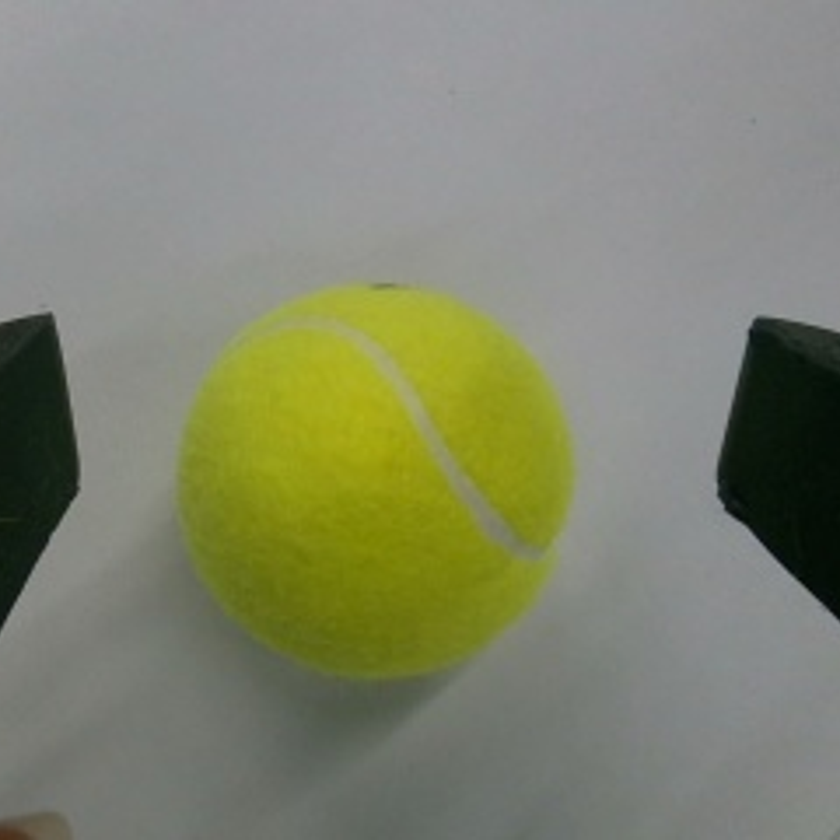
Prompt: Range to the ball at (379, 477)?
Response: ~10.0 cm

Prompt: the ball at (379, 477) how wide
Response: ~6.0 cm

